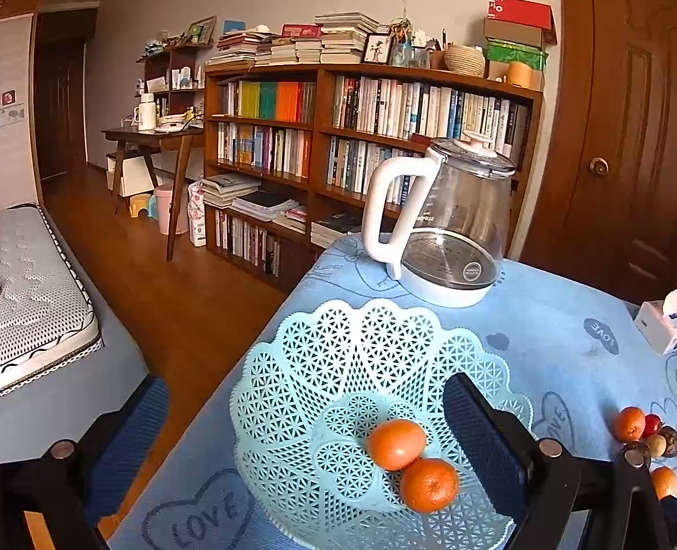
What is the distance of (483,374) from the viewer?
0.258 metres

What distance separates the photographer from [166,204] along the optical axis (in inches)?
82.07

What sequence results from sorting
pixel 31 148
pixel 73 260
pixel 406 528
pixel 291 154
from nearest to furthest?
pixel 406 528, pixel 73 260, pixel 291 154, pixel 31 148

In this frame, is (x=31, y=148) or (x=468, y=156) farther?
(x=31, y=148)

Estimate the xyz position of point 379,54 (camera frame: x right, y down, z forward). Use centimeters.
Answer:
(16.7, -80.0, 106.0)

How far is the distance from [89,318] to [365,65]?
1.232 meters

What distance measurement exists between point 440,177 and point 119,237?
2392mm

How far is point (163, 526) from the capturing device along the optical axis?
147 mm

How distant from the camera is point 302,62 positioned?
3.958 feet

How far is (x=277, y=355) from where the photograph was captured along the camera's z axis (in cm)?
23.7

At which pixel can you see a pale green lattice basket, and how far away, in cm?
(307,363), 25.8 cm

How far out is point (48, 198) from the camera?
2728 millimetres

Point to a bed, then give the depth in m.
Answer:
(29, 288), 0.802 m

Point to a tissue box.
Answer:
[665, 323]

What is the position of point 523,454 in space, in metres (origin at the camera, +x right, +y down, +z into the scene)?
(0.048, 0.044, 0.069)

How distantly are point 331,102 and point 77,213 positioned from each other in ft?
8.535

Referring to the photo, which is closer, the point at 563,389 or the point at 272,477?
the point at 272,477

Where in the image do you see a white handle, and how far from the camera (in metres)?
(375, 212), 0.385 metres

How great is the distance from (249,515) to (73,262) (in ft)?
4.512

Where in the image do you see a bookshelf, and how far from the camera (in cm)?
(362, 140), 127.0 cm

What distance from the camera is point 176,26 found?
6.398 ft

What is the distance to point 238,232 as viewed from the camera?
1.854 metres
